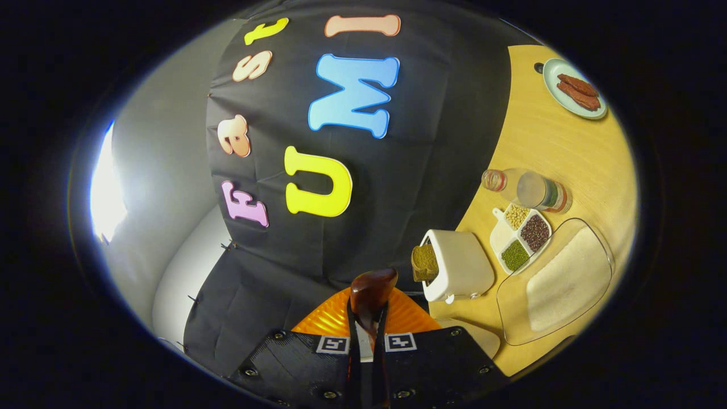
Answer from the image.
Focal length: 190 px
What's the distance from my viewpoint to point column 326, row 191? Approximately 73.2 cm.
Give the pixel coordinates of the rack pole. Not in frame.
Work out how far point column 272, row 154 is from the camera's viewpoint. Approximately 67.8 cm.
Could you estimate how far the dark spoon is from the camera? Approximately 9.1 cm.
